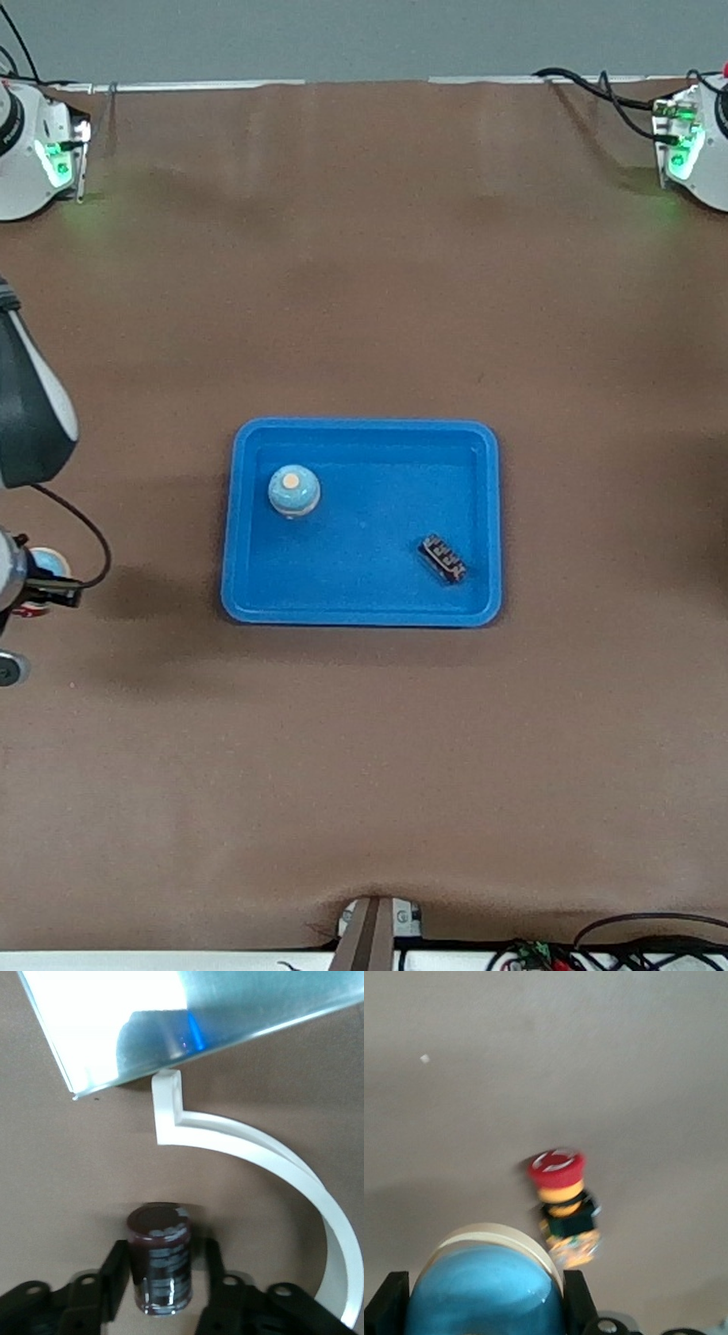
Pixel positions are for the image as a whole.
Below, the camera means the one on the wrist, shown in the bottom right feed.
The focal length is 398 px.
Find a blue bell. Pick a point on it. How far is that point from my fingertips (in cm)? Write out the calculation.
Where the fingertips would meet: pixel (484, 1287), depth ≈ 16.4 cm
Blue bell: pixel (484, 1331), depth ≈ 12.4 cm
Forward = object depth - fingertip depth = 12.4 - 16.4 = -4.0 cm
Right of the fingertips ≈ 0.3 cm
Down from the fingertips ≈ -0.1 cm
Straight-line distance = sqrt(forward^2 + right^2 + down^2) = sqrt((-4.0)^2 + 0.3^2 + (-0.1)^2) = 4.0 cm
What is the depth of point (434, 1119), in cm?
26.9
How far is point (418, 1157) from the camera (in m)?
0.273
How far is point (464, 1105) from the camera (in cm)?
26.9
